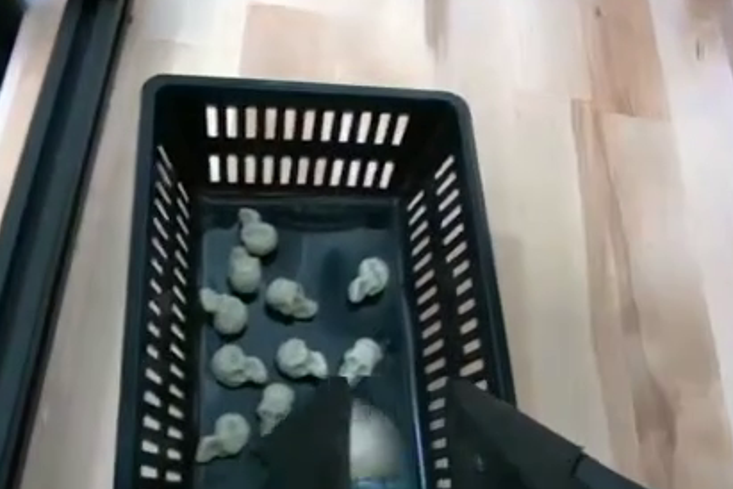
The slotted black plastic basket @ 173,261: which way does the pale grey-white skull-like trinket @ 373,445 have to move to get there, right or left?
Left

Should the pale grey-white skull-like trinket @ 373,445 go down or up in the frame in order to reach the slotted black plastic basket @ 173,261?
Up

